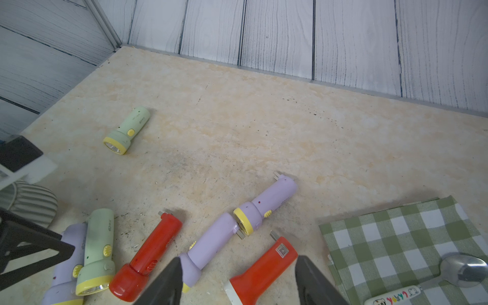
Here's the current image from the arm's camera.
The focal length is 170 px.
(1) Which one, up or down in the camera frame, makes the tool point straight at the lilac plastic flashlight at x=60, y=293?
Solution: Down.
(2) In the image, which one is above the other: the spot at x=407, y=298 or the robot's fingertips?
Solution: The robot's fingertips.
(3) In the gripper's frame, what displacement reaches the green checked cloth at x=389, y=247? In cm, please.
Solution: Right: 22.5 cm, down: 13.6 cm, forward: 11.9 cm.
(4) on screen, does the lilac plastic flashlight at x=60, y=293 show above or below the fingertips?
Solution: Below.
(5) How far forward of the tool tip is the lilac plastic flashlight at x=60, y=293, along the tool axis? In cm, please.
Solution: 7.9 cm.
